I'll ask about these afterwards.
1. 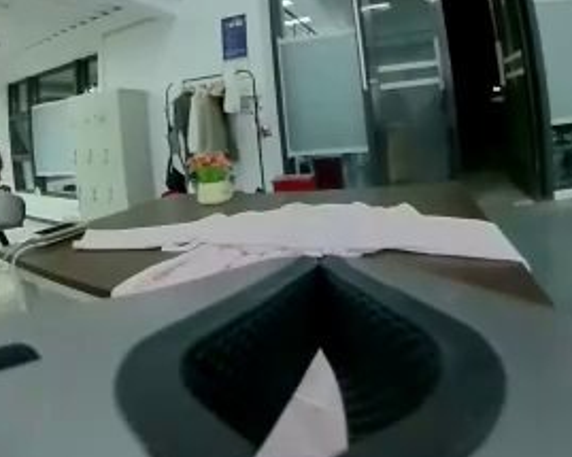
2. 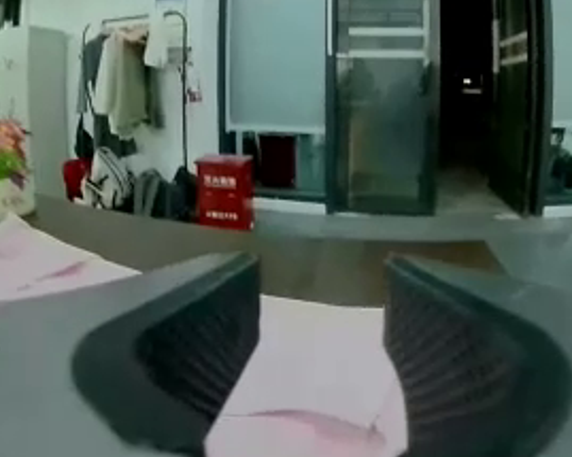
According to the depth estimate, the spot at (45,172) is 2.64 m from the camera.
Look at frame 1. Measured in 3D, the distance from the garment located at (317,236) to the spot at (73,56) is 5.02 m.
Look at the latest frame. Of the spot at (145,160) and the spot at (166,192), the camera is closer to the spot at (166,192).
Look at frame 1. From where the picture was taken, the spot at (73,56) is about 3.80 m away.
